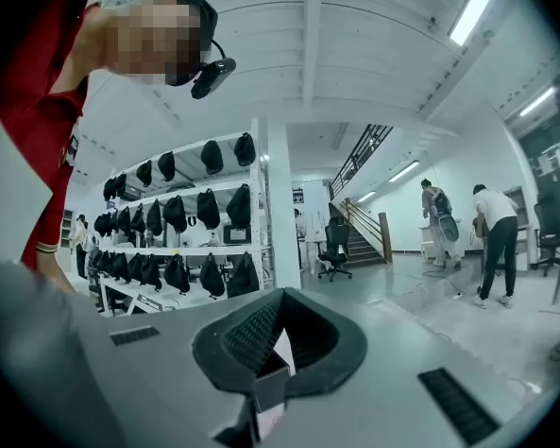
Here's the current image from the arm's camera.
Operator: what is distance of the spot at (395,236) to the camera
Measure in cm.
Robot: 385.2 cm
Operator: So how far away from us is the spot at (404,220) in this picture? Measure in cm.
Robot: 339.3 cm
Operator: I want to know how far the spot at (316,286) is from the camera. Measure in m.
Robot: 2.258 m
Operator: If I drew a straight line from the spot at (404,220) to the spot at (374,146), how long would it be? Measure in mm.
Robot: 2340 mm
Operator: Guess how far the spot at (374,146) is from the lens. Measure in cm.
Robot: 304.8 cm
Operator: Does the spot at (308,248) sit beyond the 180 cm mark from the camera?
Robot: Yes
